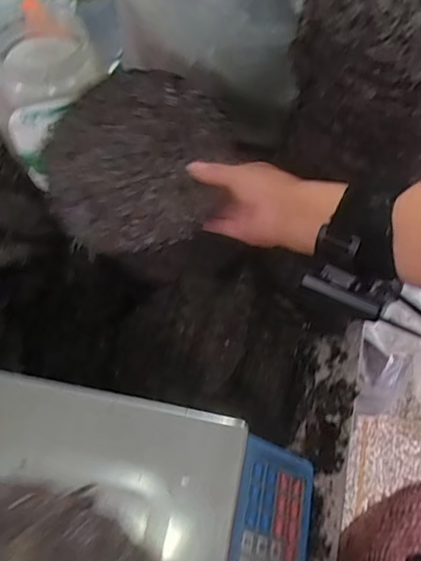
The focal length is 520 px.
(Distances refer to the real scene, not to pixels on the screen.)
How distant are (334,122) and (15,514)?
40.1 centimetres

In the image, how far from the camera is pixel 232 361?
21.29 inches

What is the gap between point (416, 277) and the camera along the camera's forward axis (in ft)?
1.209

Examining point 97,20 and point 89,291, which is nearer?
point 89,291

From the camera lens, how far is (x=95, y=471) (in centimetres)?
38.7

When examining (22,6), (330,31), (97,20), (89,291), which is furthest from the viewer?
(97,20)

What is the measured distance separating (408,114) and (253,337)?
264 mm

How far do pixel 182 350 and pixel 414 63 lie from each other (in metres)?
0.343

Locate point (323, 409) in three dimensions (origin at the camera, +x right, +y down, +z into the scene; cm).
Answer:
(13.3, 15.1, 60.6)

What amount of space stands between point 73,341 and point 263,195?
0.298 m

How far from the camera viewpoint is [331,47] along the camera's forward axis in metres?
0.428

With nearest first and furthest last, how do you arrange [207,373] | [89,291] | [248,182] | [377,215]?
[377,215], [248,182], [207,373], [89,291]

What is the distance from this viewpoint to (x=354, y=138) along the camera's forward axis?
0.474 metres

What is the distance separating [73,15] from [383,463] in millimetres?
1233

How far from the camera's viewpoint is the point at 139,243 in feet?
1.711

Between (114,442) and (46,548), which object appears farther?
(114,442)

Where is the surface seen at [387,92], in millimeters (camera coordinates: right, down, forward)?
(143, -152, 423)

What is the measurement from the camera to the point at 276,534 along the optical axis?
420mm

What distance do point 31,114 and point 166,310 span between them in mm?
268

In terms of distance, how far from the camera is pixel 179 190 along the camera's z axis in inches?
20.77

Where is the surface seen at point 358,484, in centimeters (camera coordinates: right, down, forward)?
(35.0, 48.3, 122.3)

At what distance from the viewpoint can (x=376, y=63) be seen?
41.6cm

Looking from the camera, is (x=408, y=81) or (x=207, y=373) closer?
(x=408, y=81)
